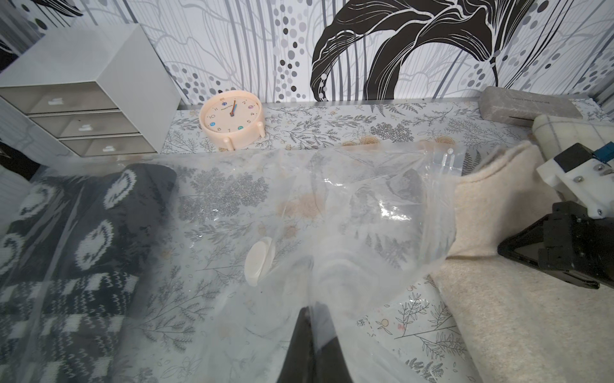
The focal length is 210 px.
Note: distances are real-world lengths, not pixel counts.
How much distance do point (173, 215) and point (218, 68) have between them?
303 millimetres

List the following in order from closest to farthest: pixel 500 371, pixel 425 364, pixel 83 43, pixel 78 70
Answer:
pixel 500 371 < pixel 425 364 < pixel 78 70 < pixel 83 43

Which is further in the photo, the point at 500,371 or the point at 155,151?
the point at 155,151

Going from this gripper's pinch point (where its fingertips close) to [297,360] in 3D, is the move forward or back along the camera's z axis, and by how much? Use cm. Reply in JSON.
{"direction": "back", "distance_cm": 2.9}

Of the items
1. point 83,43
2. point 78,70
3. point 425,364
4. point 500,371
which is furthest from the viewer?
point 83,43

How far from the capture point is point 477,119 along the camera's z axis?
454mm

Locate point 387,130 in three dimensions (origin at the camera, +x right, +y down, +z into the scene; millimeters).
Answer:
(157, -119, 444)

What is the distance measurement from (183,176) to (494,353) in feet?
1.64

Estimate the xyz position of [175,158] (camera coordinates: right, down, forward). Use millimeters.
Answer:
(-264, -62, 423)

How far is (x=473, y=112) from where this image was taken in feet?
1.52

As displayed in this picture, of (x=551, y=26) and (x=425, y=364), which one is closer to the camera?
(x=425, y=364)

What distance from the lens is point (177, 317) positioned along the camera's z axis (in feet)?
0.95

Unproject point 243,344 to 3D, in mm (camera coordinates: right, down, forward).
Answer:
(-84, 180, 272)

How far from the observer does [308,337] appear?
75 millimetres

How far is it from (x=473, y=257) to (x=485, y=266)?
1.5cm

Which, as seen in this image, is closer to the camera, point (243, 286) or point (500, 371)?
point (500, 371)

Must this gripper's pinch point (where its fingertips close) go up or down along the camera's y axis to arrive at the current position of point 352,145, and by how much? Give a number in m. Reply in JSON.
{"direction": "up", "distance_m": 0.139}

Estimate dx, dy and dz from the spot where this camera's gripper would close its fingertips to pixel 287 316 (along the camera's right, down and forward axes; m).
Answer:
(-0.031, 0.103, 0.191)

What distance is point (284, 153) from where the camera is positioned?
423 mm

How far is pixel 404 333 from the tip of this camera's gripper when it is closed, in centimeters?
24.2

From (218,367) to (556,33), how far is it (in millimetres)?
777

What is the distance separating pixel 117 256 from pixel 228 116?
0.29m

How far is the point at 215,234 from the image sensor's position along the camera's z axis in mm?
345

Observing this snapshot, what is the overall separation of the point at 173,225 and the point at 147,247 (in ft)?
0.15

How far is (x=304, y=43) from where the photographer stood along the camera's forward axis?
0.43 metres

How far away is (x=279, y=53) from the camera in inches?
17.28

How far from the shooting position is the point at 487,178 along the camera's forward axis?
10.74 inches
